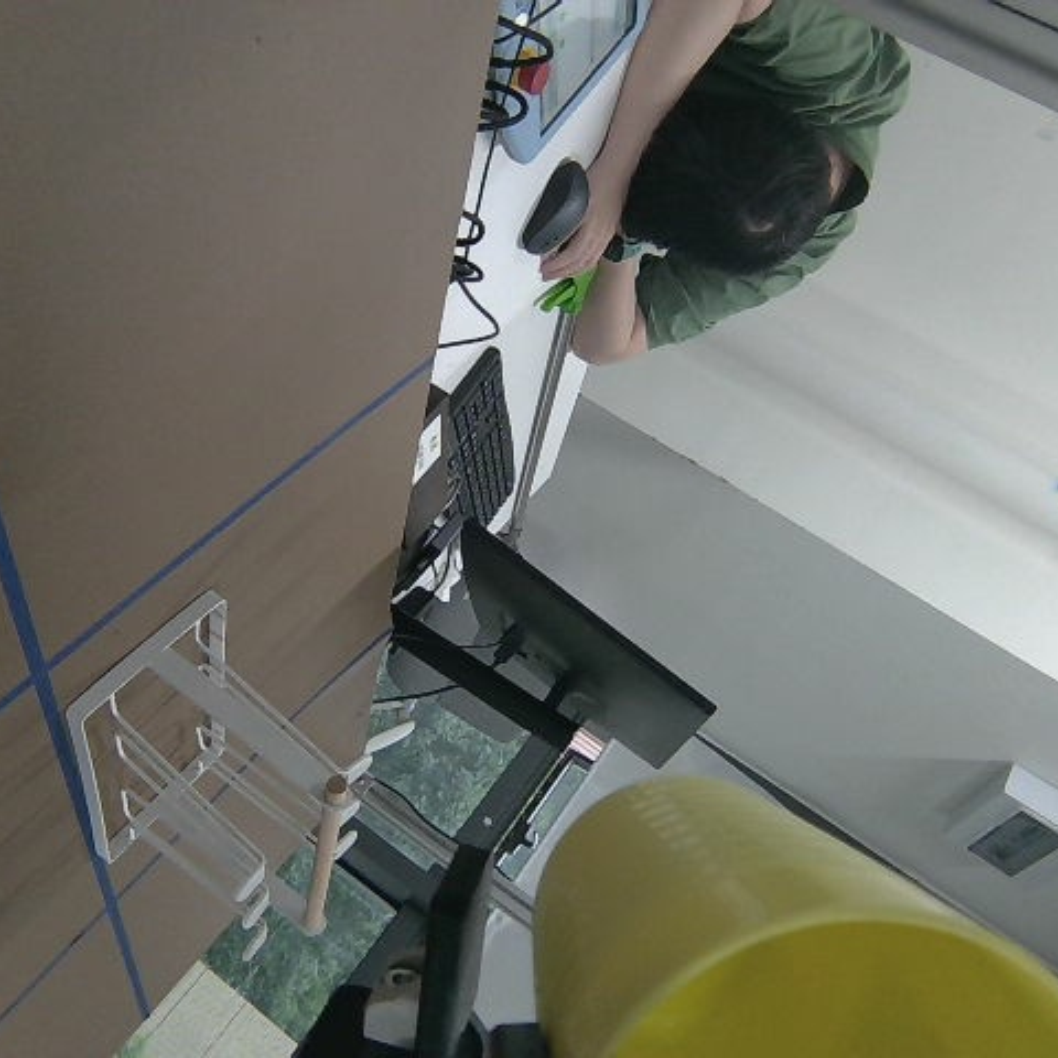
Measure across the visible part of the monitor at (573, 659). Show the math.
Actual span ≈ 31.5 cm
Endpoints: (464, 576), (683, 743)
Apparent span = √((683 - 464)² + (743 - 576)²) = 275 px
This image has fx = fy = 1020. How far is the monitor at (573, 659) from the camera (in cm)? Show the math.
Depth = focal length × actual span / apparent span = 1020 × 31.5 / 275 = 116.8 cm
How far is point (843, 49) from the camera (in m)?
1.145
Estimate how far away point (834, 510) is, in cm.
238.3
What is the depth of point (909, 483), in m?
2.459
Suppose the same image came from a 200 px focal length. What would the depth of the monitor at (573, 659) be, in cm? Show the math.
Depth = focal length × actual span / apparent span = 200 × 31.5 / 275 = 22.9 cm
